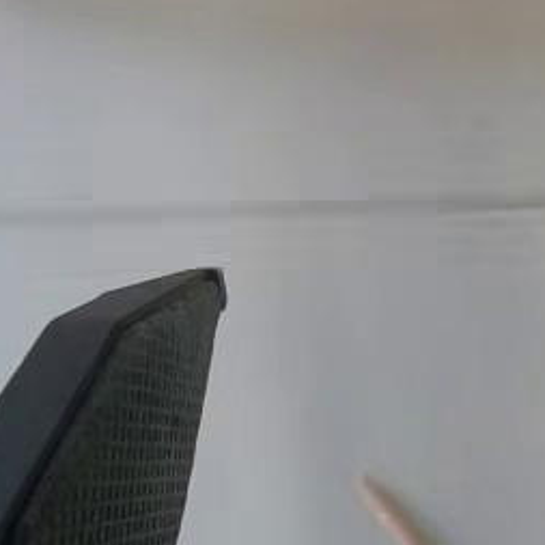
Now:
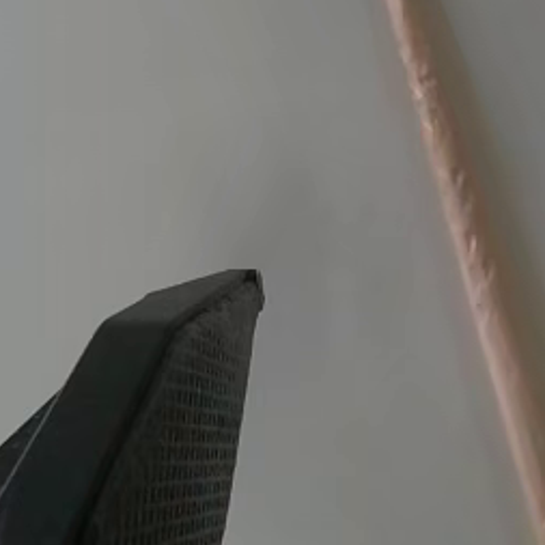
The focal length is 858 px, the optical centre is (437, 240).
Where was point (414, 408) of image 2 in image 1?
out of view
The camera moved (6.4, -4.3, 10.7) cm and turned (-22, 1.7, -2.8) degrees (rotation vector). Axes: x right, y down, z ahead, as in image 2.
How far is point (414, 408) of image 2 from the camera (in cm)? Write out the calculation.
In image 1: out of view, so can't triangulate
Depth: about 14.0 cm
